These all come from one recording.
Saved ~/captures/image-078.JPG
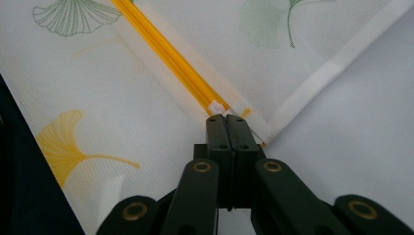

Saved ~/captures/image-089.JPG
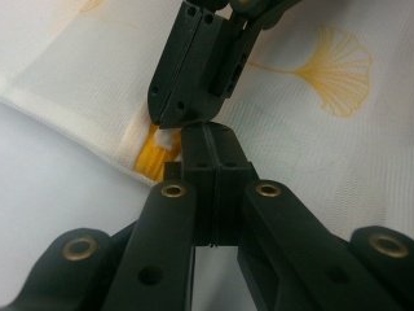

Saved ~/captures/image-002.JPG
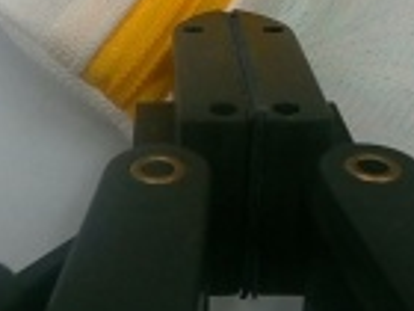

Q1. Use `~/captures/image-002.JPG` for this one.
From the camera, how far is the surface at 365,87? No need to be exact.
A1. Close to 11 cm.

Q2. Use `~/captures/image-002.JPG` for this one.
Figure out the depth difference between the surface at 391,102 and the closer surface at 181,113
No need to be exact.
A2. I'd say 4 cm.

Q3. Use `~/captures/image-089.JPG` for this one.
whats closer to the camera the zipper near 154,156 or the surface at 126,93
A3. That's the zipper near 154,156.

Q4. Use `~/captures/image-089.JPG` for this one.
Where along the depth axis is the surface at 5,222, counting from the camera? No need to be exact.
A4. Looks like 10 cm.

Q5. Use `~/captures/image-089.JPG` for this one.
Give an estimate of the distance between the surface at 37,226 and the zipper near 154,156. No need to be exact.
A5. Around 5 cm.

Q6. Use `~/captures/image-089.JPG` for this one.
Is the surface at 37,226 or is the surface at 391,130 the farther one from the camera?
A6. The surface at 391,130 is the more distant one.

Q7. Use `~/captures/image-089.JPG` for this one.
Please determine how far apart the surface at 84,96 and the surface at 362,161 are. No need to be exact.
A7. ~12 cm

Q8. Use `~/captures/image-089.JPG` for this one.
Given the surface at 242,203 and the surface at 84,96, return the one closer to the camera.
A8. It looks like the surface at 242,203 is nearer.

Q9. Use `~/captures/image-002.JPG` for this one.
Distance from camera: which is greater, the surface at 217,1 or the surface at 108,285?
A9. The surface at 217,1 is the farther one.

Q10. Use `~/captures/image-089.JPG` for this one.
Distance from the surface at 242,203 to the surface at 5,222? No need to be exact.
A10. Somewhere around 9 cm.

